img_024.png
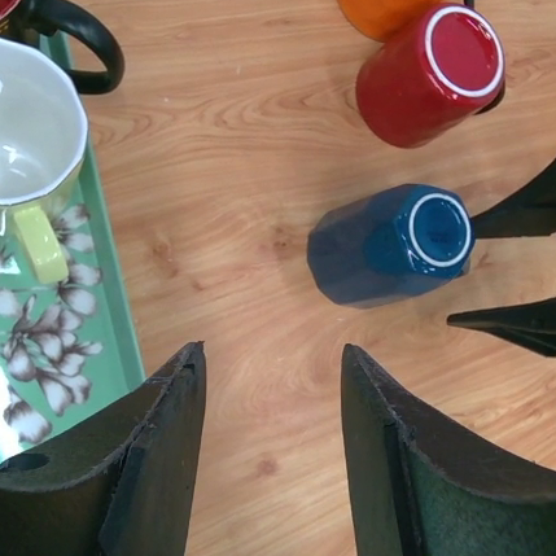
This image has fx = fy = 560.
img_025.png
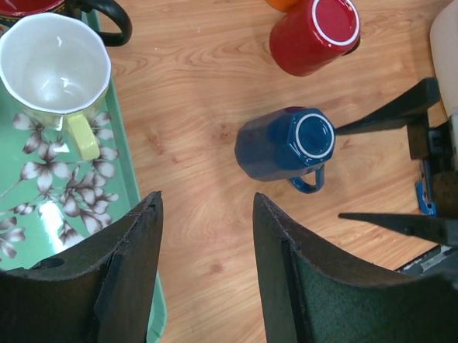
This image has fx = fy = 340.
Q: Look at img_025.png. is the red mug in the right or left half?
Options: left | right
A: right
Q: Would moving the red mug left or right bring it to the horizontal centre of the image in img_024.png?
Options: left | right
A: left
